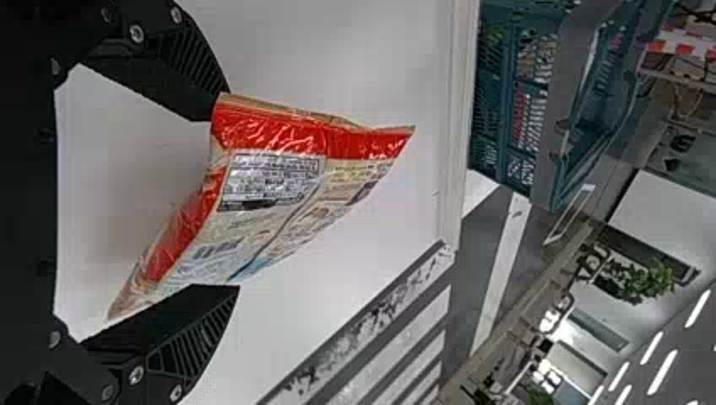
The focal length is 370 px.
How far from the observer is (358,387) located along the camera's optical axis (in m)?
3.101

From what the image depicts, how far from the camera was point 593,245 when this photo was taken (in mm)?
8037

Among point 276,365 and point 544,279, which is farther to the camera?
point 544,279

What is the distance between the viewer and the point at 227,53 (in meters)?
0.273

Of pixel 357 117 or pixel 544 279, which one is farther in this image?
pixel 544 279

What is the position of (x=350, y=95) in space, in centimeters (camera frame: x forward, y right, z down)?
(38.0, -1.4, -11.0)

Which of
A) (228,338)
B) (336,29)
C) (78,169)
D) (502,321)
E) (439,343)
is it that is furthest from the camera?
(502,321)

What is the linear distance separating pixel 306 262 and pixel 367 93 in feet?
0.726

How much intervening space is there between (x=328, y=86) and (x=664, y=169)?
10.732m

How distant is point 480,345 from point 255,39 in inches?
266.92

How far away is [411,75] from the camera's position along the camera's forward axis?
42.8 centimetres

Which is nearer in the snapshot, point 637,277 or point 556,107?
point 556,107

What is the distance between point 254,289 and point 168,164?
19.5 centimetres

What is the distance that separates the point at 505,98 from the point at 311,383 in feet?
8.022

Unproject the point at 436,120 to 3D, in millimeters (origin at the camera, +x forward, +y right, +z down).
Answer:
(511, 101, -112)

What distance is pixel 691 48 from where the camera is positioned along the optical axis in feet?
7.354

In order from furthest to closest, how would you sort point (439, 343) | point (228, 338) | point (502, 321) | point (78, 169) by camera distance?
point (502, 321) → point (439, 343) → point (228, 338) → point (78, 169)

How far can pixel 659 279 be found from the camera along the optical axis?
692.9 centimetres

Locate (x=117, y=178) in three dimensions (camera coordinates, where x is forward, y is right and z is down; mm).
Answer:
(258, -175, -16)

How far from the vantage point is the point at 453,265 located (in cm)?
319.4

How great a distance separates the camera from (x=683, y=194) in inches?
325.11

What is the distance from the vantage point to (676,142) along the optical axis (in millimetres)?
8221

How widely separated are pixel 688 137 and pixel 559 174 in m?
10.357
